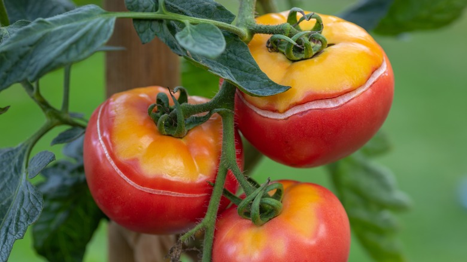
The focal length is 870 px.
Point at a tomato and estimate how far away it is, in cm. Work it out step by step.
Location: (318, 96)
Endpoints: (252, 143), (382, 51)
Apparent span = √((382 − 252)² + (143 − 51)²) = 159 px
Actual span ≈ 8.0 cm
Depth = focal length × actual span ÷ apparent span = 870 × 8.0 ÷ 159 = 43.8 cm
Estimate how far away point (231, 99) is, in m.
0.448
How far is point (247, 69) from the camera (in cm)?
42.2
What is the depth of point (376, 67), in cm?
44.1
